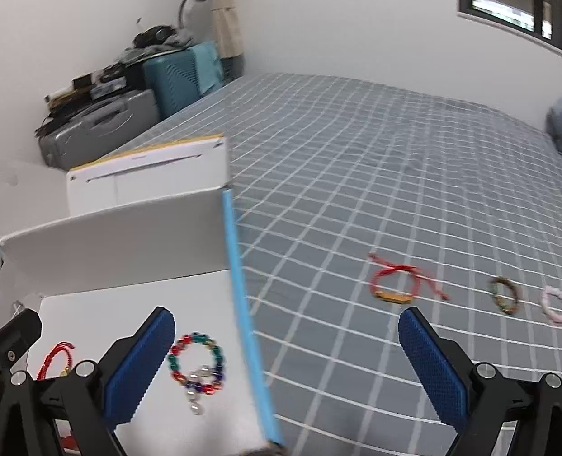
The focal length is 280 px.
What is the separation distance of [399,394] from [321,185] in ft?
1.269

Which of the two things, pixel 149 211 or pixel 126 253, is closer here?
pixel 149 211

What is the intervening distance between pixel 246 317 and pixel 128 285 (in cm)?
24.1

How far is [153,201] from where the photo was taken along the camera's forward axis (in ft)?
0.855

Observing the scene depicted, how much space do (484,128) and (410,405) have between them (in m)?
0.935

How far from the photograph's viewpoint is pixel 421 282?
1.039 ft

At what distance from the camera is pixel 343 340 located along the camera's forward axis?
0.868ft

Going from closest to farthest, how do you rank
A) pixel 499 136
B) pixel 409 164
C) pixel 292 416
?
pixel 292 416
pixel 409 164
pixel 499 136

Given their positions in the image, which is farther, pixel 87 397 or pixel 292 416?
pixel 292 416

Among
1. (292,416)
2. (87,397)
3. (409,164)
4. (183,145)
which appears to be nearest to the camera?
(87,397)

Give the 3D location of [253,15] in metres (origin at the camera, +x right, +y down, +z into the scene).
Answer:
(-0.135, -0.992, 1.016)

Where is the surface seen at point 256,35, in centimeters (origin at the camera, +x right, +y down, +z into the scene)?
(-12.4, -91.2, 108.5)

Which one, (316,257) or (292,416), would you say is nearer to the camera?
(292,416)

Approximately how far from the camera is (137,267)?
0.311 metres

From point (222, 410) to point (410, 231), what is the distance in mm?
360

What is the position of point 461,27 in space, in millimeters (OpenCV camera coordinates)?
(678, -775, 683)

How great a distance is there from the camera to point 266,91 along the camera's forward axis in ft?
3.305

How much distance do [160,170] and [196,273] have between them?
241 mm

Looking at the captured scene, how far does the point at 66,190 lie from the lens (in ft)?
1.428

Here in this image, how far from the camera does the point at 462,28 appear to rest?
683 millimetres

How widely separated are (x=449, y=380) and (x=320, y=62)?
126.3 centimetres

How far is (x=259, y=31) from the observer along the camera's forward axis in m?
1.065

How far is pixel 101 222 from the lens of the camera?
0.259m
